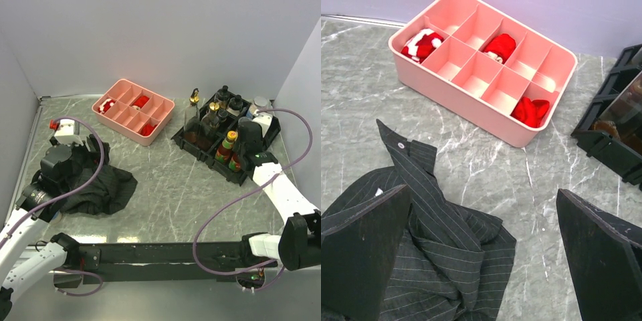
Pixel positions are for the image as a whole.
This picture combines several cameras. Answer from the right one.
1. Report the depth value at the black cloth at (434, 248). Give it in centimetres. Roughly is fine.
30cm
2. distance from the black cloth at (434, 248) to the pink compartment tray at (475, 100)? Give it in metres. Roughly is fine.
0.25m
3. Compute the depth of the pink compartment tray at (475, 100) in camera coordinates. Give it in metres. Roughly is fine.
0.44m
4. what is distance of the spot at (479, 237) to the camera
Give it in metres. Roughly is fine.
0.38m
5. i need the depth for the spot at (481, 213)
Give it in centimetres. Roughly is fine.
42cm
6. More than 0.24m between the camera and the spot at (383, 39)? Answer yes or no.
yes
